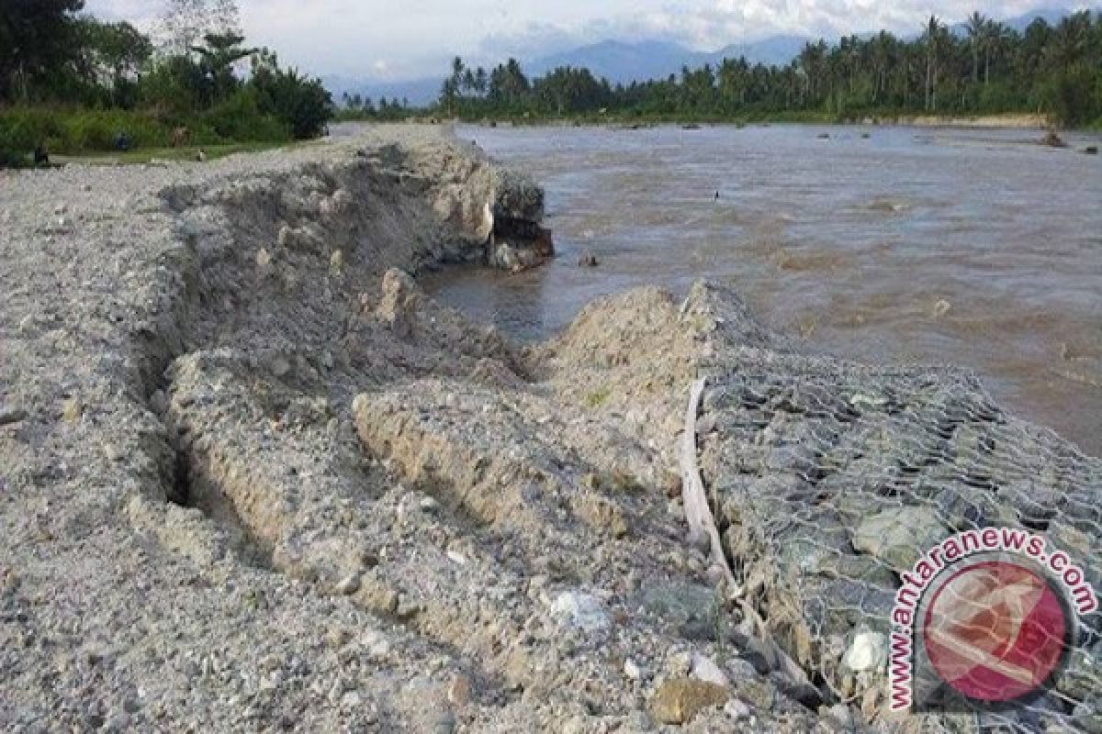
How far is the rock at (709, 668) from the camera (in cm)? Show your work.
Endpoints: (692, 665), (729, 680)
Real size ≈ 14.2 cm
Apparent size = √((729 - 692)² + (680 - 665)²) = 40 px
Focal length ≈ 990 px
Distance = focal length × real size / apparent size = 990 × 14.2 / 40 = 351.4 cm
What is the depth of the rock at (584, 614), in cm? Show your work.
Endpoints: (554, 598), (610, 625)
Real size ≈ 24.6 cm
Apparent size = √((610 - 554)² + (625 - 598)²) = 62 px
Distance = focal length × real size / apparent size = 990 × 24.6 / 62 = 392.8 cm
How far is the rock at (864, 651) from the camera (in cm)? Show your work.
Endpoints: (843, 656), (885, 656)
Real size ≈ 16.9 cm
Apparent size = 885 - 843 = 42 px
Distance = focal length × real size / apparent size = 990 × 16.9 / 42 = 398.4 cm
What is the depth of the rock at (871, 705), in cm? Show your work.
Endpoints: (873, 687), (867, 722)
Real size ≈ 13.8 cm
Apparent size = √((873 - 867)² + (722 - 687)²) = 36 px
Distance = focal length × real size / apparent size = 990 × 13.8 / 36 = 379.5 cm
